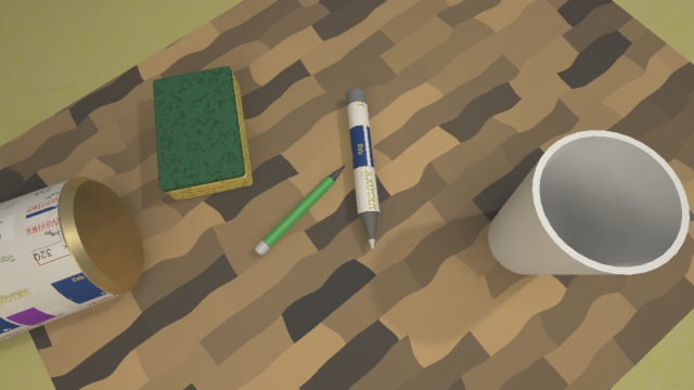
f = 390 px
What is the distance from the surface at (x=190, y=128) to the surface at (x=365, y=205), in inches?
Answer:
5.2
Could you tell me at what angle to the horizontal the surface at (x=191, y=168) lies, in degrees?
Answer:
0
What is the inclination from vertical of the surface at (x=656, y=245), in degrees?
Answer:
6
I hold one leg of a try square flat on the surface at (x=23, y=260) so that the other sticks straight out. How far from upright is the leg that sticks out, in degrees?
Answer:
21
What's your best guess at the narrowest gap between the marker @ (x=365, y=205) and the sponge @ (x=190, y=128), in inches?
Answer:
2.8
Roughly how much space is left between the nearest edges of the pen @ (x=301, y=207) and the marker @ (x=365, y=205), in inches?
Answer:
0.2
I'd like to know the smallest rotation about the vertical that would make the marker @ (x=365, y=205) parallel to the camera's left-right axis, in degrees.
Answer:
85
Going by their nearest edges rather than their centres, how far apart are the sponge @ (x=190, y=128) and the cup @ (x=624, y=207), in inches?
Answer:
6.4
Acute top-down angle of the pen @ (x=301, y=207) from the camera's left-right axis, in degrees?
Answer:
47
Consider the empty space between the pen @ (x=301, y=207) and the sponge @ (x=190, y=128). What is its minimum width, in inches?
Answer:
1.4
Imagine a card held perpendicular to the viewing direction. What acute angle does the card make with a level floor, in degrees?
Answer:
18
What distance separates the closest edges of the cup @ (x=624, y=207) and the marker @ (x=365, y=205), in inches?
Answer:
2.9
